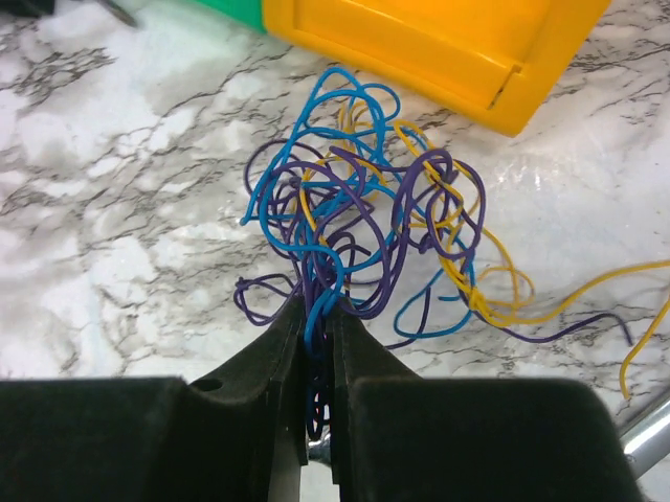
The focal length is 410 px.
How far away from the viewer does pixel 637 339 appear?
0.606ft

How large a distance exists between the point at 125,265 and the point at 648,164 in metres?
0.272

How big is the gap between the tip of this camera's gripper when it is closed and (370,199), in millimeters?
75

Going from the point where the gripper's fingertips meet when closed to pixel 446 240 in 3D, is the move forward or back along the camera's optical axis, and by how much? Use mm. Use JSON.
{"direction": "forward", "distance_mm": 40}

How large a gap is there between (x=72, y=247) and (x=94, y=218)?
2.4 centimetres

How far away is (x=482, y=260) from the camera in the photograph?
7.75 inches

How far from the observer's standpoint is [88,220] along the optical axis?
24.1 centimetres

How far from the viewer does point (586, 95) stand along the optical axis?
0.603ft

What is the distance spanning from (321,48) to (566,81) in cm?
11.2

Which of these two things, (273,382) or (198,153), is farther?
(198,153)

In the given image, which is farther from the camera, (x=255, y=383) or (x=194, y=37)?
(x=194, y=37)

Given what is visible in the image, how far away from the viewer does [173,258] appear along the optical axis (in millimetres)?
231

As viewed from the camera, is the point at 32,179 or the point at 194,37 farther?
the point at 32,179

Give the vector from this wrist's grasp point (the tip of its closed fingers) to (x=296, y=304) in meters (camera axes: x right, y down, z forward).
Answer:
(-0.007, -0.003, -0.017)

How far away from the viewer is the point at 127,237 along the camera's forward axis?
0.236 meters

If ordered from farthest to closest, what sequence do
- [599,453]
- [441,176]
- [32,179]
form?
[32,179] > [441,176] > [599,453]

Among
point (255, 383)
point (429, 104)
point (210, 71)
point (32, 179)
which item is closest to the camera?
point (255, 383)

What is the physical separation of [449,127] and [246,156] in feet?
0.345

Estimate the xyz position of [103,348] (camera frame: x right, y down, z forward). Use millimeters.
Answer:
(-140, 57, 244)

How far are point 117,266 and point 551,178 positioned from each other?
0.236 m

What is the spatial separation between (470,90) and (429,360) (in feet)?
0.412

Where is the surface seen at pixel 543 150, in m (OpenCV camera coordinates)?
(0.095, -0.048, 0.189)

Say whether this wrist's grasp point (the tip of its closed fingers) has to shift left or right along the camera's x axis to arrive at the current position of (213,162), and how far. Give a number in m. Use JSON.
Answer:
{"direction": "left", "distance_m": 0.062}

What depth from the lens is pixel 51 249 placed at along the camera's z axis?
248 millimetres

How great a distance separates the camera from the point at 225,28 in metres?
0.217

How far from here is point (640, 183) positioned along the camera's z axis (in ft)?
0.595

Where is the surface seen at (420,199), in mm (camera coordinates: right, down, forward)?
(36, -24, 182)
